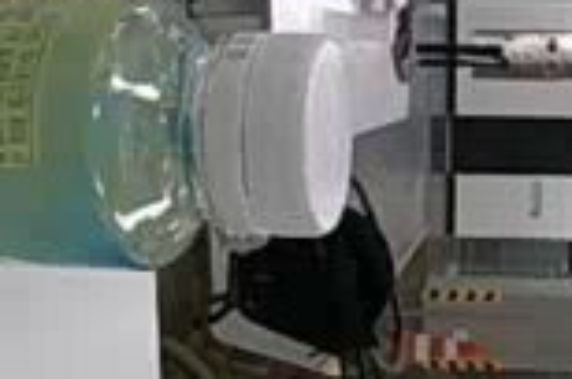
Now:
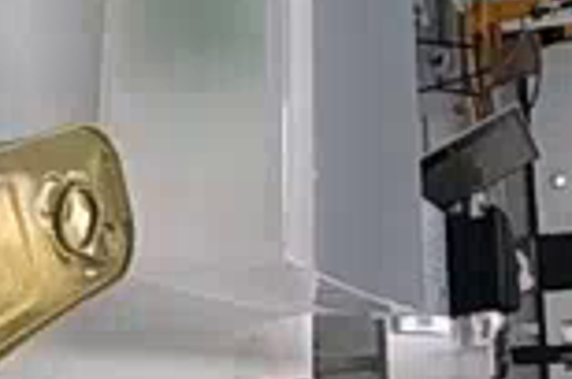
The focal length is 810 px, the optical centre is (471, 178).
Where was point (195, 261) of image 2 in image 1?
out of view
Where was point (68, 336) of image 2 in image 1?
out of view
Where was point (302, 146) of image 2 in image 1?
out of view
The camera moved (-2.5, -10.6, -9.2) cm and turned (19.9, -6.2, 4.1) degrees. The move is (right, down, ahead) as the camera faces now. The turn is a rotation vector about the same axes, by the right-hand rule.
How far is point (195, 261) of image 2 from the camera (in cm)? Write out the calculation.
In image 1: out of view, so can't triangulate
Depth ≈ 34.0 cm
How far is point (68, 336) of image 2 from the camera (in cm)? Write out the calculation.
In image 1: out of view, so can't triangulate
Depth ≈ 33.8 cm
